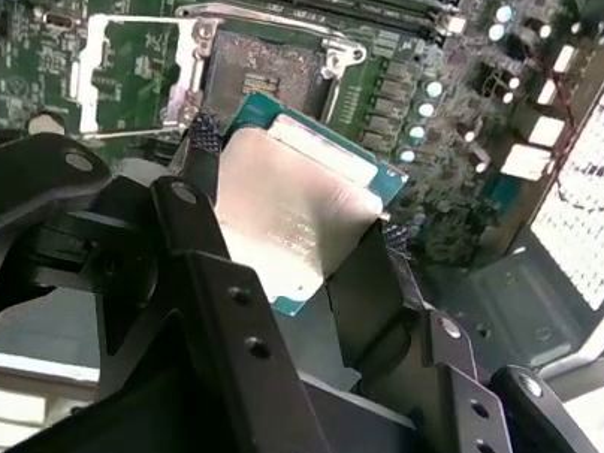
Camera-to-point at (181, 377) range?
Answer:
about 0.077 meters
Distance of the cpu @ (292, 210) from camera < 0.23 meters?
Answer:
yes
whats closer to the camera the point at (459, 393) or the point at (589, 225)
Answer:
the point at (459, 393)
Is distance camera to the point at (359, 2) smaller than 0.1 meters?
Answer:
no
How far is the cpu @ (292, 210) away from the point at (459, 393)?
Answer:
about 0.065 meters
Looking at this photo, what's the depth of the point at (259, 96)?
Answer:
about 0.136 meters
